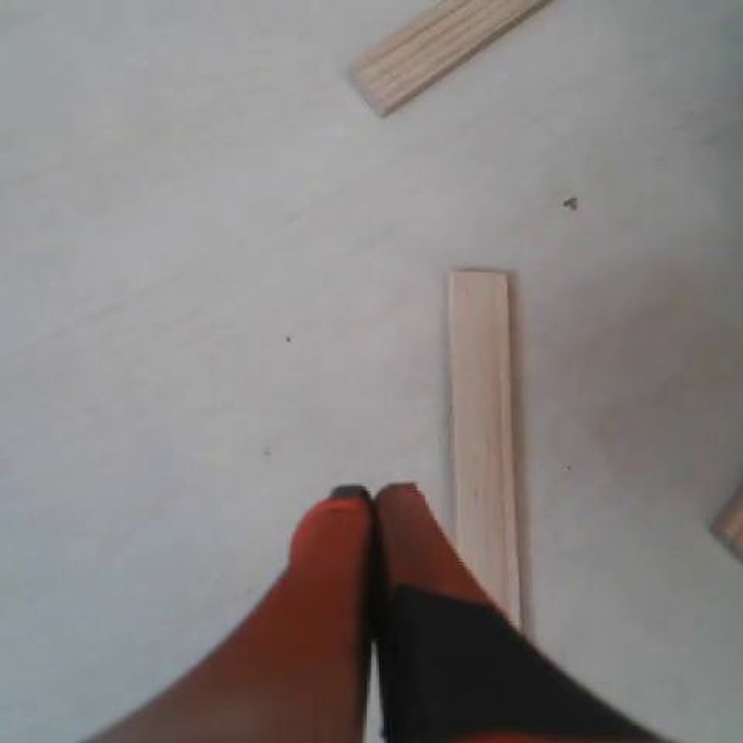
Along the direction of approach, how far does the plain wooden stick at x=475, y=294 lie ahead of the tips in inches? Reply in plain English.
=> 4.6 inches.
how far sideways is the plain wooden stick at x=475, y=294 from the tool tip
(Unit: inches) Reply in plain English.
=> Maybe 1.2 inches to the right.
